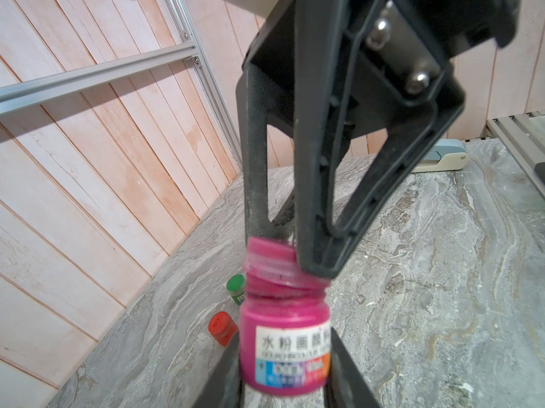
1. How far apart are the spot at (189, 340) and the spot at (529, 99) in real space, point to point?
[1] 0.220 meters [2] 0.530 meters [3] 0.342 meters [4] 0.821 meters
4
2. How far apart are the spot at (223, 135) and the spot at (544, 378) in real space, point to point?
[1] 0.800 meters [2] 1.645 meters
1
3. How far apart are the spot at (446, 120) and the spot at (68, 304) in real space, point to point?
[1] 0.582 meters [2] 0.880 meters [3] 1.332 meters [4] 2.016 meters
1
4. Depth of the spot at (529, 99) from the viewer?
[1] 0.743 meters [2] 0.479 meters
2
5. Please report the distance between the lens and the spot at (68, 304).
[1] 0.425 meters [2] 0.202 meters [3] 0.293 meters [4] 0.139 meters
1
